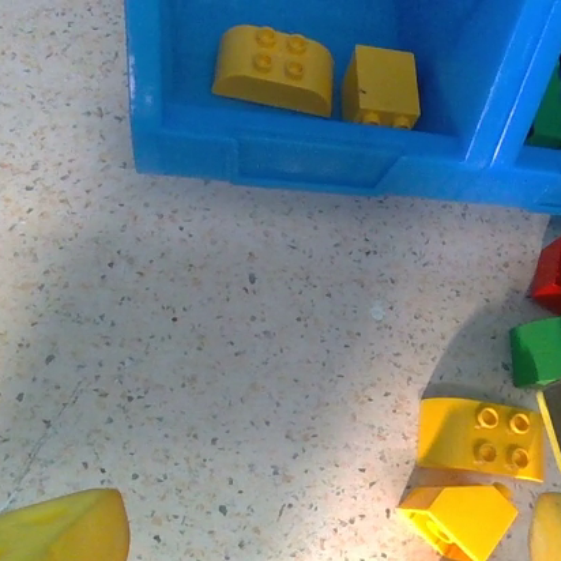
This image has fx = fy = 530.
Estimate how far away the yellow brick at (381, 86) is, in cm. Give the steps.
Physical span ≈ 3.8 cm
Edge pixels: (344, 82), (417, 90)
Apparent span = sqrt((417 - 344)^2 + (90 - 82)^2) = 73 px
Depth = focal length * physical span / apparent span = 530 * 3.8 / 73 = 27.6 cm
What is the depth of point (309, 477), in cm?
23.4
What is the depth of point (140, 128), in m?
0.20
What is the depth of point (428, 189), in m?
0.25
